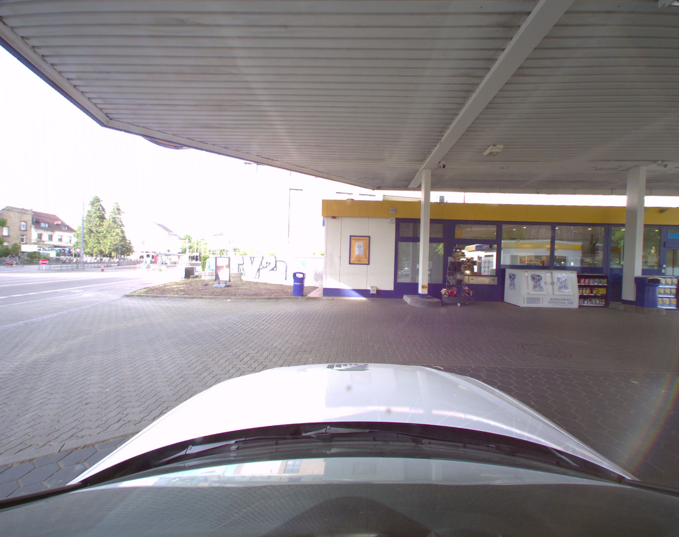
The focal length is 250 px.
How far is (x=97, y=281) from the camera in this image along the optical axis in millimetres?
18750

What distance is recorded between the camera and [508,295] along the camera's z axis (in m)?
8.95

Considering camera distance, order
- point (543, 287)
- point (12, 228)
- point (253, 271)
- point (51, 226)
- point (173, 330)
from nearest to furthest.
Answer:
point (173, 330), point (543, 287), point (253, 271), point (12, 228), point (51, 226)

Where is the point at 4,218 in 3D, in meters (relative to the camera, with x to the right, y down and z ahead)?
(-75.67, -10.59, 56.55)

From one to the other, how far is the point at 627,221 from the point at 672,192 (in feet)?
15.9

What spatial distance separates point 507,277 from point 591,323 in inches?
115

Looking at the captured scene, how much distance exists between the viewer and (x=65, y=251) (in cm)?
6003

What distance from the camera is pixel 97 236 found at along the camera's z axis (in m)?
62.9

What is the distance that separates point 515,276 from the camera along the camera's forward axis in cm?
857

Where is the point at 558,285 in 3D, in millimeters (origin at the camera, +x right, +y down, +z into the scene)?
(6941, 591, 8231)

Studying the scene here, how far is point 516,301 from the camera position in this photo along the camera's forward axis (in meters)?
8.45

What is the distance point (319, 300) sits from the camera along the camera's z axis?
30.0 ft

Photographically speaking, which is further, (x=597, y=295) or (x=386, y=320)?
(x=597, y=295)

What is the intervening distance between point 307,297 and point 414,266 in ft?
13.4

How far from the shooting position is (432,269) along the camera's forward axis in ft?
30.6

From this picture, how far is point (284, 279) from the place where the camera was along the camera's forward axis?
52.0ft

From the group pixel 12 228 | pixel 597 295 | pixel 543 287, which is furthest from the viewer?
pixel 12 228

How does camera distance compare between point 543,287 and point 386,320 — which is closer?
point 386,320

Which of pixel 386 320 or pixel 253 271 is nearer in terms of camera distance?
pixel 386 320

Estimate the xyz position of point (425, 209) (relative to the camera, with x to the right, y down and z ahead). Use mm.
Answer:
(2678, -1879, 8391)

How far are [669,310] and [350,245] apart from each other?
1062cm

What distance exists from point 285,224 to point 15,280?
26.8 meters

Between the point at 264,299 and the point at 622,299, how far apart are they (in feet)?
40.3
